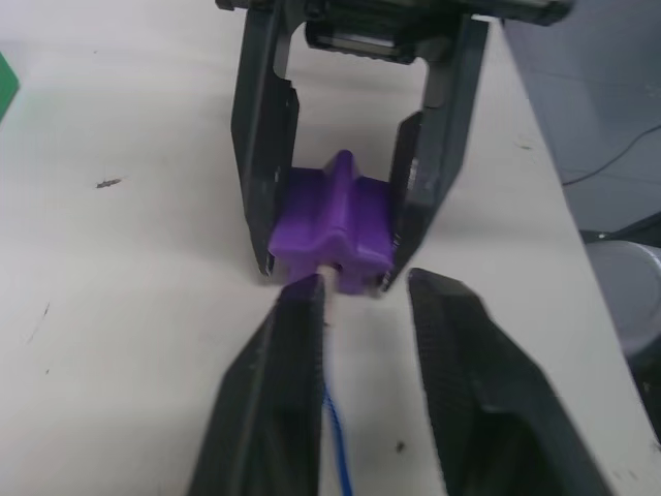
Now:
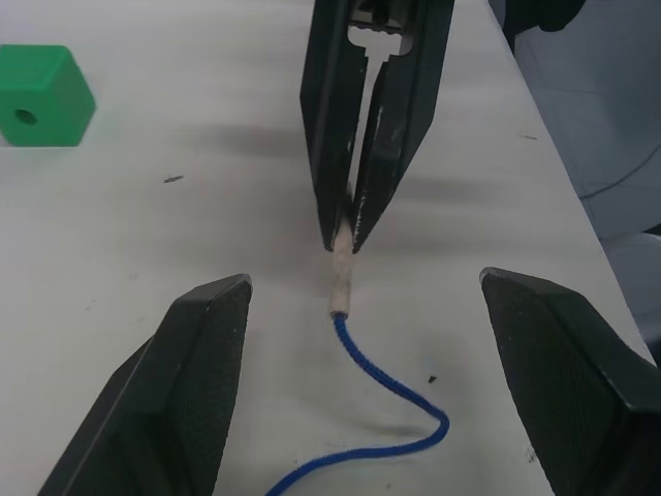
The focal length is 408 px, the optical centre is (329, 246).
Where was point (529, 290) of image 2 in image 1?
on the gripper
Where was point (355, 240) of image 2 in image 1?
moved
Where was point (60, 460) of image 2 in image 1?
on the gripper
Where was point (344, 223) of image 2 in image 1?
moved
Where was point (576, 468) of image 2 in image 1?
on the gripper
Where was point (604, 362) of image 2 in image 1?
on the gripper
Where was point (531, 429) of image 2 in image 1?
on the gripper
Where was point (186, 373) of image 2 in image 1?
on the gripper
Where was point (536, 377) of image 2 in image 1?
on the gripper
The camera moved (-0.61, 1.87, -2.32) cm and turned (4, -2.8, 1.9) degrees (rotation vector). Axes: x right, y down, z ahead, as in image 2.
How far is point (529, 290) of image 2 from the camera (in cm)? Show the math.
Match in image 1: it moves with the camera, so can't triangulate
Estimated depth ≈ 8.0 cm
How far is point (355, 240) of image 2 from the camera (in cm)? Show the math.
Match in image 1: it moved, so can't triangulate
Estimated depth ≈ 10.8 cm
